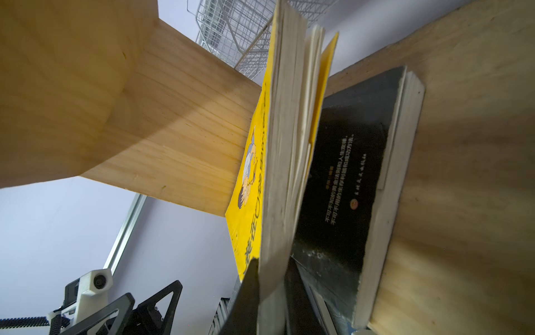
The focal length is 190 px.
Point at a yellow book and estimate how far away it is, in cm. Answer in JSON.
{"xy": [281, 138], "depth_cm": 7.7}
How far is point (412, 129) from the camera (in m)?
0.120
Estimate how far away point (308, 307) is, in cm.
6.3
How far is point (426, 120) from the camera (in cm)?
11.8
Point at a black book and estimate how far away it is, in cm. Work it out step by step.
Pixel: (368, 121)
Opposite edges: (326, 301), (379, 74)
Size in the image = √((379 - 326)² + (301 - 74)²) = 233 px
True size ≈ 14.7 cm
Distance = focal length · true size / size in the image = 190 · 14.7 / 233 = 12.0 cm
